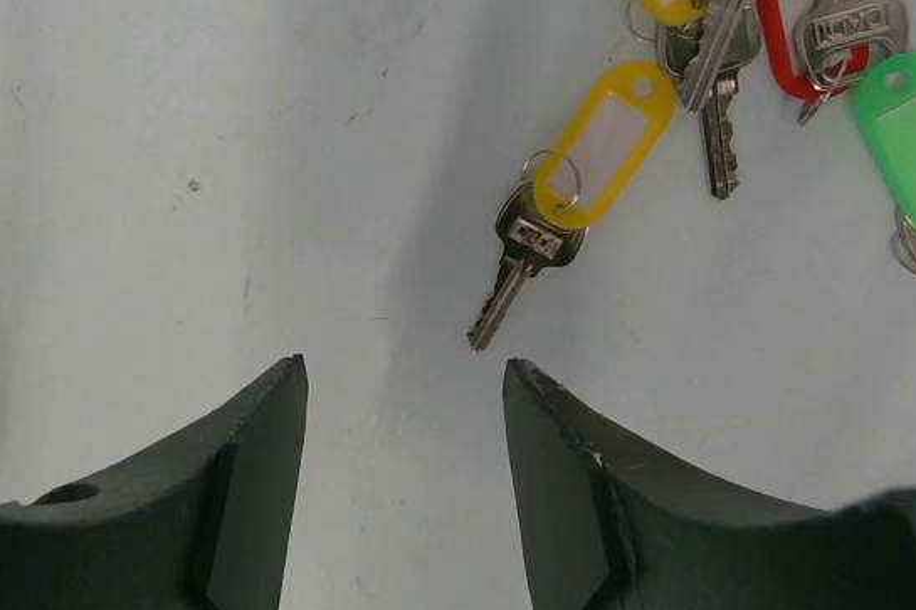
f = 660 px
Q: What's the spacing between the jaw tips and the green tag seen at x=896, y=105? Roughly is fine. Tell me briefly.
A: Around 14 cm, I'd say.
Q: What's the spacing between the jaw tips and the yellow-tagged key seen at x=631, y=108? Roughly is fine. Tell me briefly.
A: Around 10 cm, I'd say.
